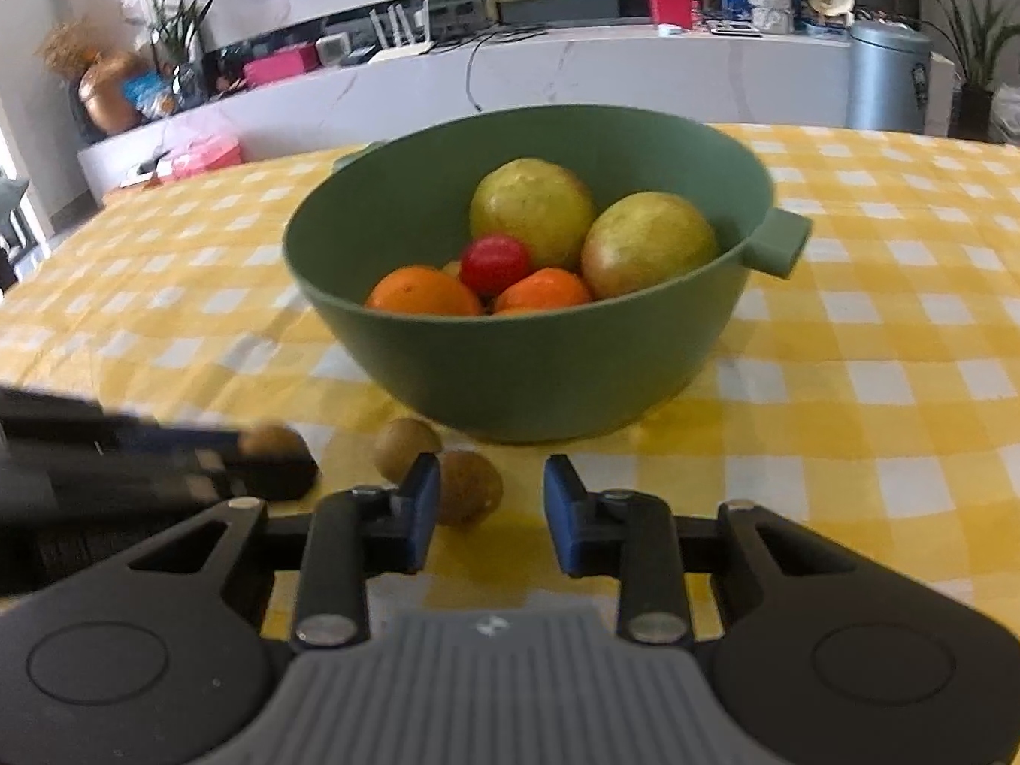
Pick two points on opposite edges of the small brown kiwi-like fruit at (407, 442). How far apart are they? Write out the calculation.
Actual size ≈ 2.5 cm
Endpoints: (377, 467), (428, 425)
Size in the image = √((428 − 377)² + (467 − 425)²) = 66 px
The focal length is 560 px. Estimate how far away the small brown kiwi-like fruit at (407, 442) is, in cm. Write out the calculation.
Distance from the camera = focal length × actual size / size in the image = 560 × 2.5 / 66 = 21.2 cm
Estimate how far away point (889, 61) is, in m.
1.05
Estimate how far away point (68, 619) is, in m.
0.05
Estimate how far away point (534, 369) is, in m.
0.16
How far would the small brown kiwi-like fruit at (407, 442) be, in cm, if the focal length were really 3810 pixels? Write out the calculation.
Distance from the camera = focal length × actual size / size in the image = 3810 × 2.5 / 66 = 144.3 cm
